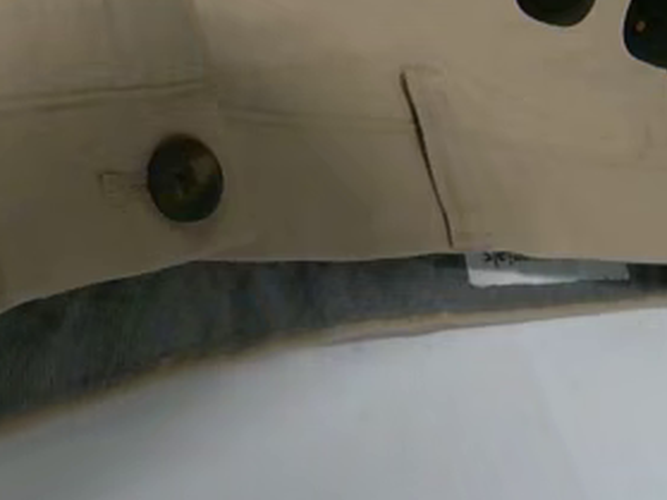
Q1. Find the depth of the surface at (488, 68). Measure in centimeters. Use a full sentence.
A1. The estimated depth of the surface at (488, 68) from the camera is 28.7 centimeters.

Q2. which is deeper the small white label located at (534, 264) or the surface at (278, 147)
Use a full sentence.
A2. In terms of distance to the camera, between the small white label located at (534, 264) and the surface at (278, 147) the larger belongs to the small white label located at (534, 264).

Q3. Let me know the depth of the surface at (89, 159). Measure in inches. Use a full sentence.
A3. The distance from the camera to the surface at (89, 159) is 7.4 inches.

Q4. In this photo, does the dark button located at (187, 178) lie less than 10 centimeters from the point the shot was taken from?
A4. no

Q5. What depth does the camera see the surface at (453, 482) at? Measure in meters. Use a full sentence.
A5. The camera sees the surface at (453, 482) at a depth of 0.235 meters.

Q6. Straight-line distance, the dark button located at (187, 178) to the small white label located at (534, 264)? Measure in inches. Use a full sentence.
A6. distance from the dark button located at (187, 178) to the small white label located at (534, 264) is roughly 4.8 inches

